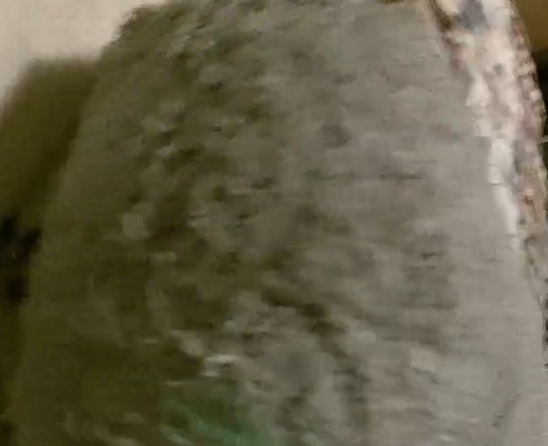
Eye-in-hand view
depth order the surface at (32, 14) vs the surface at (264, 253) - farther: surface at (32, 14)
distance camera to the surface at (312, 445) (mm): 67
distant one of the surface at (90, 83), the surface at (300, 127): surface at (90, 83)
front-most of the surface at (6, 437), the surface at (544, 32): surface at (6, 437)
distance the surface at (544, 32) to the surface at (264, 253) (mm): 2061
